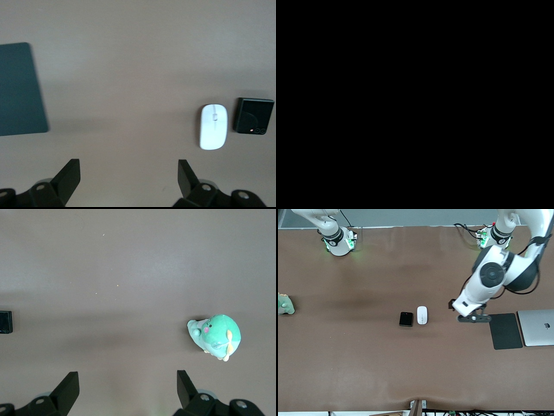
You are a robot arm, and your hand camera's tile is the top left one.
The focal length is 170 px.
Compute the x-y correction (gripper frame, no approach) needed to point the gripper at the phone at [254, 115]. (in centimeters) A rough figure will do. right by 27, then up by 2
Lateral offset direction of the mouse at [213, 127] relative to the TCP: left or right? right
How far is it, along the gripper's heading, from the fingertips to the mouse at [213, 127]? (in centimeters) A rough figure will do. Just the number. 21
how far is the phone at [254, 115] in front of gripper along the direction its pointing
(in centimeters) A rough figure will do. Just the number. 22
